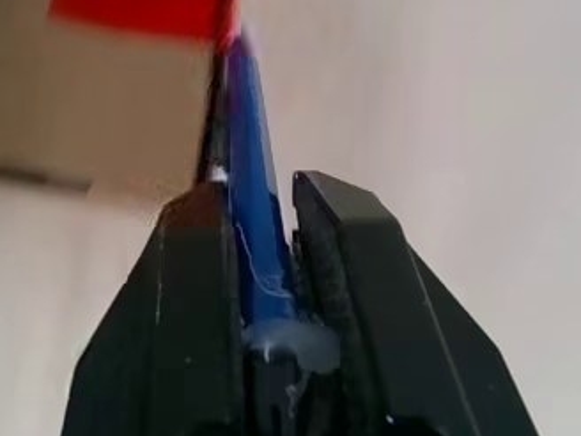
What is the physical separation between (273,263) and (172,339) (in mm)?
18

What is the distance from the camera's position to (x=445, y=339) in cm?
6.7

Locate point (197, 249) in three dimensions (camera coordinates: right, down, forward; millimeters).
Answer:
(-10, 3, 72)

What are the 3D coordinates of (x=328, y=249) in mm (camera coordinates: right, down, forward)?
(4, 3, 76)

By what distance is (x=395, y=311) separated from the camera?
6.7 cm

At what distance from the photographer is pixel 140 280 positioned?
7.1 cm

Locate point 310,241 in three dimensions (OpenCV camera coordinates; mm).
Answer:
(2, 3, 82)

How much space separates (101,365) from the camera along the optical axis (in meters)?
0.063

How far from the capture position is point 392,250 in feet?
0.242

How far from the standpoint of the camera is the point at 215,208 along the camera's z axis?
0.264 ft

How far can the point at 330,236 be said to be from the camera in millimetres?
77

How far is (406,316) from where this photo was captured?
0.067m

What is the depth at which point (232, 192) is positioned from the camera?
0.089m
